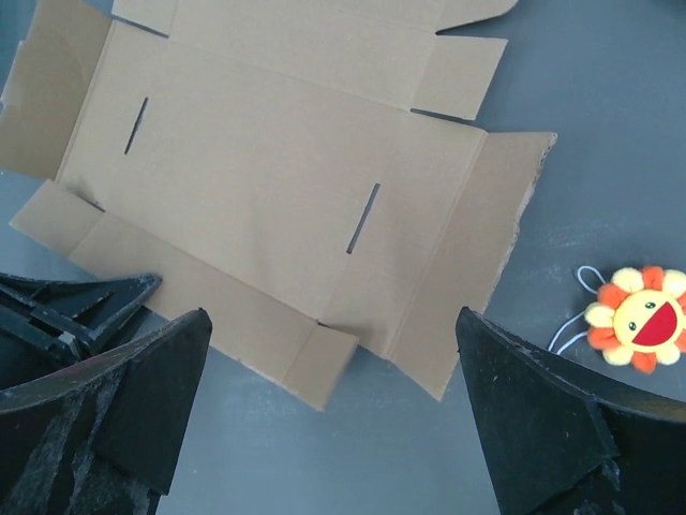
Is the distance from the camera to pixel (x=220, y=263) smaller than the distance from the camera to the flower toy at (x=642, y=320)? Yes or no?
no
Would you say pixel (x=278, y=291) or pixel (x=498, y=311) is farther from the camera?
pixel (x=278, y=291)
Which is more close to camera, pixel (x=20, y=366) or pixel (x=119, y=174)?
Pixel (x=20, y=366) is in front.
